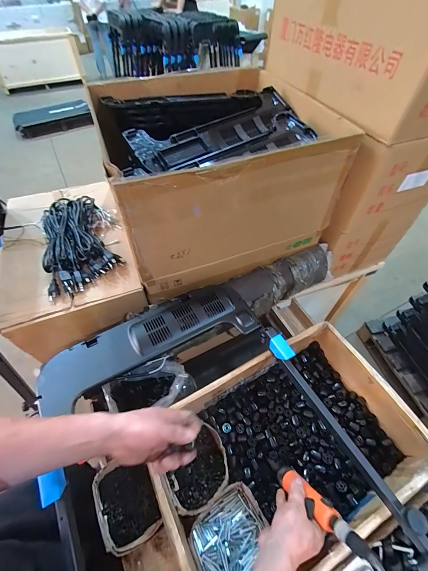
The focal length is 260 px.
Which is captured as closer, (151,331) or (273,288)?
(151,331)

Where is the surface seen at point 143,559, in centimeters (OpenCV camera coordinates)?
(-15.3, 59.5, 57.2)

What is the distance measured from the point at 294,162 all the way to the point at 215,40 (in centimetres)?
239.5

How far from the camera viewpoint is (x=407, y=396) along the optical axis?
1.333m

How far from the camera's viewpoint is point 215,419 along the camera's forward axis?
0.661m

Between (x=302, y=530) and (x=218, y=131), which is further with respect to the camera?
(x=218, y=131)

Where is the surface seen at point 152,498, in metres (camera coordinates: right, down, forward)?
(-0.141, 0.491, 0.607)

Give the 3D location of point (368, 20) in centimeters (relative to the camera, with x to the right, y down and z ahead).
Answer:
(30.1, -51.8, 51.5)

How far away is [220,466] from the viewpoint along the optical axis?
1.972 ft

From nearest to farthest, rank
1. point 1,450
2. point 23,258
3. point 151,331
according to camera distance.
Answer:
point 1,450
point 151,331
point 23,258

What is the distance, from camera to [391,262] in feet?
6.196

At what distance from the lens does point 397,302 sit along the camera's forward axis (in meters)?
1.591

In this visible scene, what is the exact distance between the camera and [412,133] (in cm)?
57.7

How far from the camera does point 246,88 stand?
34.35 inches

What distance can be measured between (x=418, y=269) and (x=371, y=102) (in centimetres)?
161.7

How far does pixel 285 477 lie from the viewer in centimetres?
53.2

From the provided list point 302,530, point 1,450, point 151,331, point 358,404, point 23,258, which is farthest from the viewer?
point 23,258

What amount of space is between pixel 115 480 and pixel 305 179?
0.819m

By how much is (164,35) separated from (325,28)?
78.77 inches

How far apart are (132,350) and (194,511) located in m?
0.350

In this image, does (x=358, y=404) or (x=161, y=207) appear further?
(x=358, y=404)

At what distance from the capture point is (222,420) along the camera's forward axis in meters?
0.659

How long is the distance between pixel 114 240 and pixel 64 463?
55.5cm
